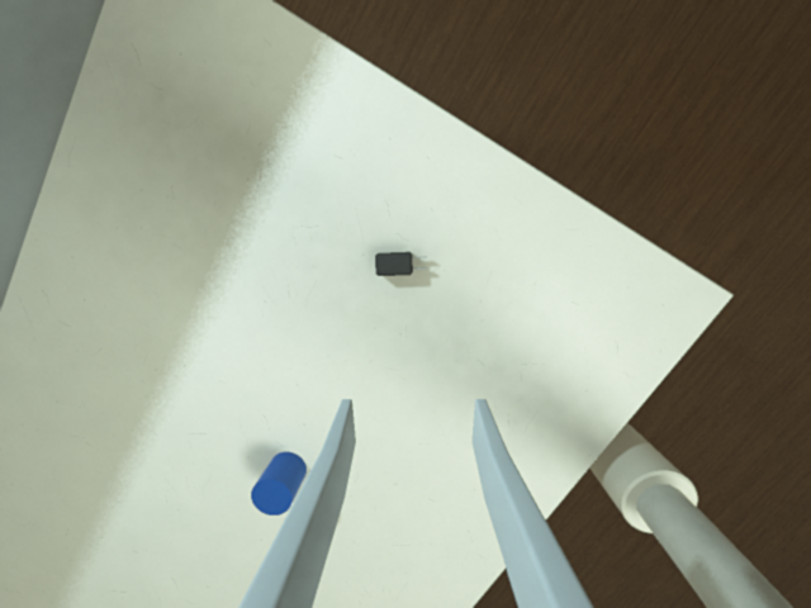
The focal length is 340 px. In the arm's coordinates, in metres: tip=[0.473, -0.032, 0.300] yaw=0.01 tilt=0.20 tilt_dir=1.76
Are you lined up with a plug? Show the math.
Plug: at (395, 264)
Where the gripper would land: (421, 299)
Error right in the image ≈ -0.027 m
Error up in the image ≈ 0.043 m
Image right, in the arm's axes = (cos(yaw), sin(yaw)) = (cos(0.01), sin(0.01)) = (1.000, 0.010)
Image up, in the arm's axes = (-sin(yaw), cos(yaw)) = (-0.010, 1.000)
Move = error right × image right + error up × image up = -0.027 × (1.000, 0.010) + 0.043 × (-0.010, 1.000) = (-0.027, 0.043) m
New position = tip + move = (0.473, -0.032) + (-0.027, 0.043) = (0.446, 0.011) m
Distance to move = √((-0.027)² + 0.043²) = 0.051 m
Lined up (within 0.02 m)? 0.051 ≥ 0.02, so no
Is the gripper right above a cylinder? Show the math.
Cylinder: at (279, 484)
Where the gripper would land: (421, 299)
Error right in the image ≈ -0.169 m
Error up in the image ≈ -0.214 m
Image right, in the arm's axes = (cos(yaw), sin(yaw)) = (cos(0.01), sin(0.01)) = (1.000, 0.010)
Image up, in the arm's axes = (-sin(yaw), cos(yaw)) = (-0.010, 1.000)
Move = error right × image right + error up × image up = -0.169 × (1.000, 0.010) + (-0.214) × (-0.010, 1.000) = (-0.167, -0.216) m
New position = tip + move = (0.473, -0.032) + (-0.167, -0.216) = (0.306, -0.248) m
Distance to move = √((-0.167)² + (-0.216)²) = 0.273 m
Lined up (within 0.02 m)? 0.273 ≥ 0.02, so no
